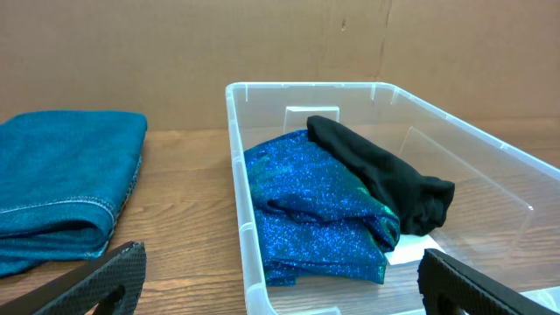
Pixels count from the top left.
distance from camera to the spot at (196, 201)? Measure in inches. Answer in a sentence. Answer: The distance from the camera to the spot at (196, 201) is 15.4 inches.
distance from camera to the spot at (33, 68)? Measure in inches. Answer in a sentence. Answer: The distance from the camera to the spot at (33, 68) is 19.2 inches.
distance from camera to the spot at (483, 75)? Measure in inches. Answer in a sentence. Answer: The distance from the camera to the spot at (483, 75) is 27.6 inches.
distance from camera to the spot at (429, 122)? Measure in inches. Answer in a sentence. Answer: The distance from the camera to the spot at (429, 122) is 15.1 inches.
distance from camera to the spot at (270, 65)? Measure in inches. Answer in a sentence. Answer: The distance from the camera to the spot at (270, 65) is 22.6 inches.
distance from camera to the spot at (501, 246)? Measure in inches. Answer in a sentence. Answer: The distance from the camera to the spot at (501, 246) is 12.1 inches.
